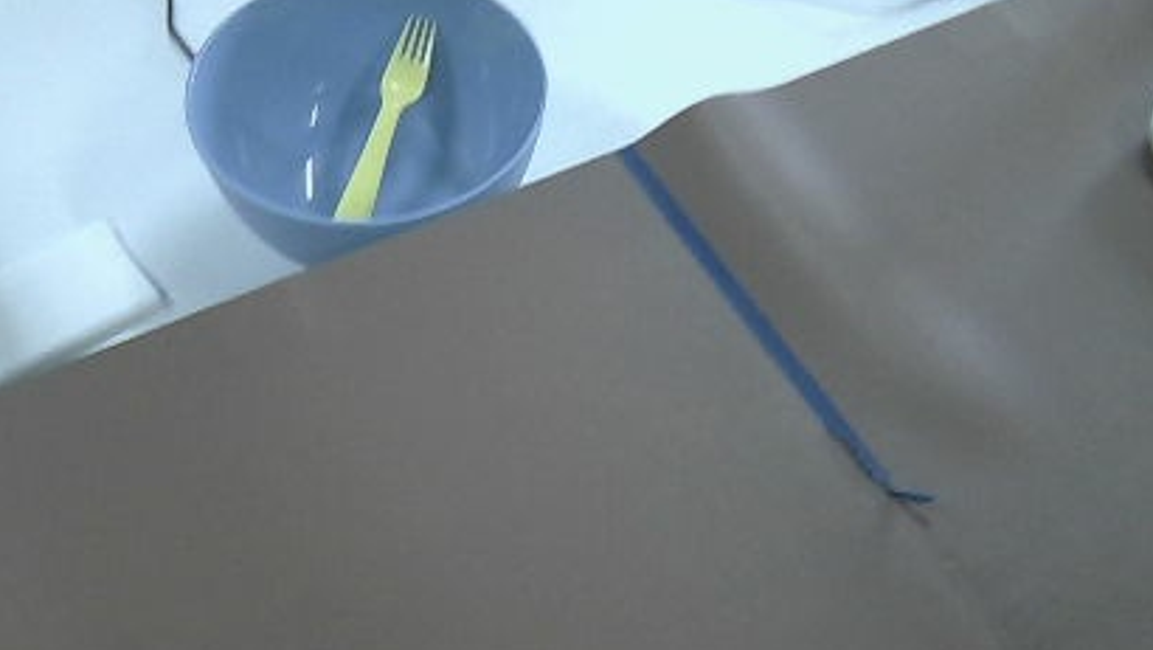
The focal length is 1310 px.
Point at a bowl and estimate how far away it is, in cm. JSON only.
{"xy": [279, 105], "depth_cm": 77.5}
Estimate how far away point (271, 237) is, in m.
0.76
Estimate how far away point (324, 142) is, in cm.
78.8
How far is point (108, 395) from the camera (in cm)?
62.5
